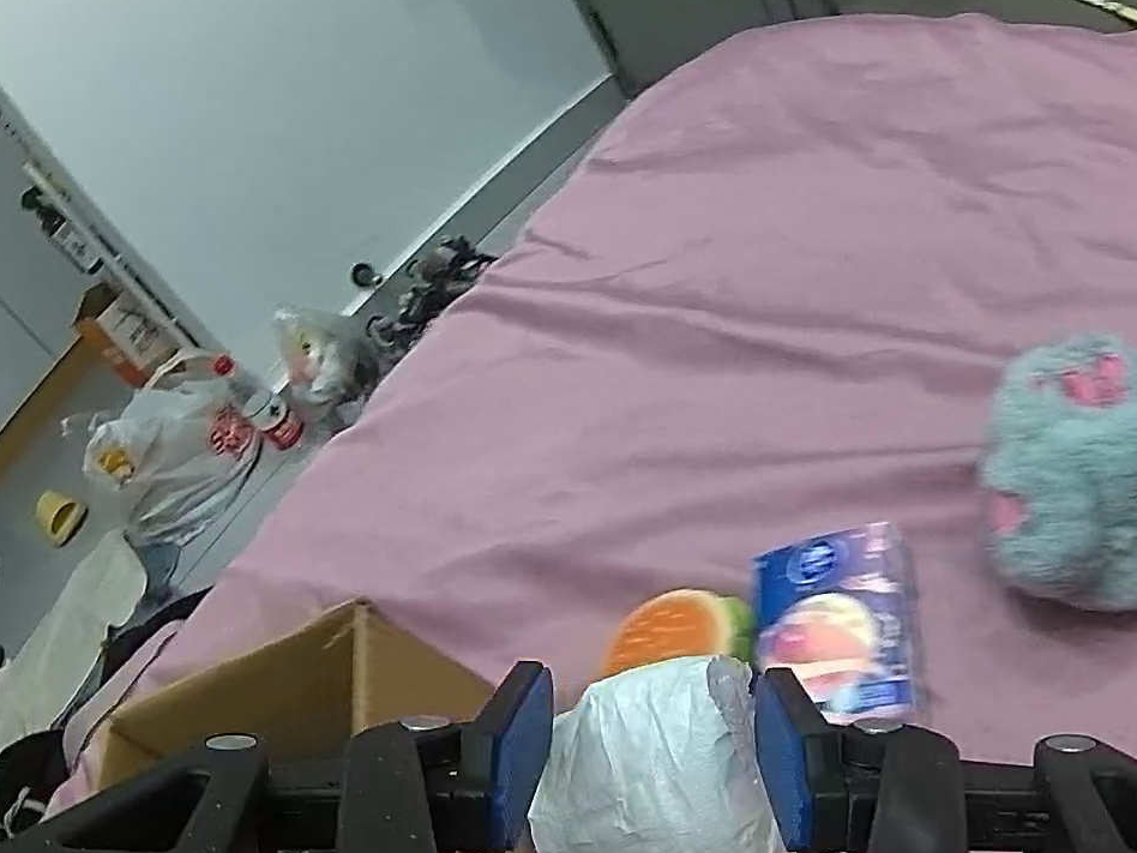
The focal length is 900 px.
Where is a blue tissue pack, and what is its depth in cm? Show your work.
Pixel: (831, 595)
Opposite edges: (757, 631), (913, 619)
Size in the image = √((913 − 757)² + (631 − 619)²) = 156 px
True size ≈ 5.2 cm
Depth = focal length × true size / size in the image = 900 × 5.2 / 156 = 30.0 cm
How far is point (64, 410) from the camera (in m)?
2.003
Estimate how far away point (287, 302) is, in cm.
134.9
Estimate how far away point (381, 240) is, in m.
1.435
